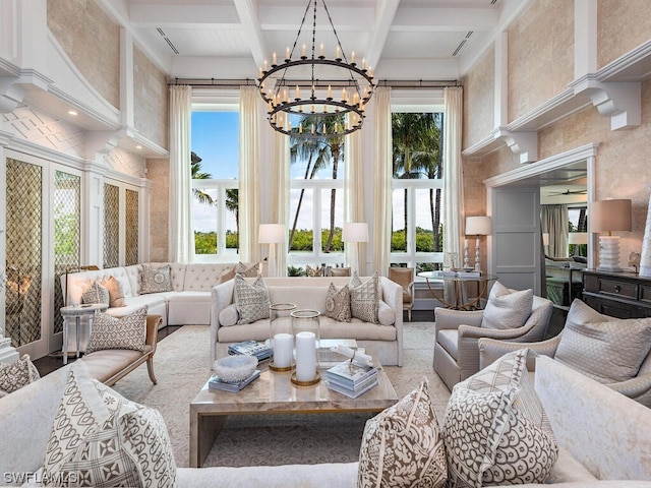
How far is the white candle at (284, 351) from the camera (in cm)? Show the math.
Opposite edges: (282, 333), (282, 368)
Real size ~ 24.4 cm
Size in the image = 368 - 333 = 35 px
Focal length ~ 350 px
Distance from the camera = focal length * real size / size in the image = 350 * 24.4 / 35 = 244.0 cm
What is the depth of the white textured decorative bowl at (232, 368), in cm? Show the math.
Opposite edges: (212, 368), (257, 368)
Real size ~ 27.6 cm
Size in the image = 257 - 212 = 45 px
Distance from the camera = focal length * real size / size in the image = 350 * 27.6 / 45 = 214.7 cm
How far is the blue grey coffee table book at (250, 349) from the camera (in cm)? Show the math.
Opposite edges: (227, 351), (272, 351)
Real size ~ 33.8 cm
Size in the image = 272 - 227 = 45 px
Distance from the camera = focal length * real size / size in the image = 350 * 33.8 / 45 = 262.9 cm
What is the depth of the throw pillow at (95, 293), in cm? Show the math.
Opposite edges: (81, 295), (109, 295)
Real size ~ 32.1 cm
Size in the image = 109 - 81 = 28 px
Distance from the camera = focal length * real size / size in the image = 350 * 32.1 / 28 = 401.2 cm
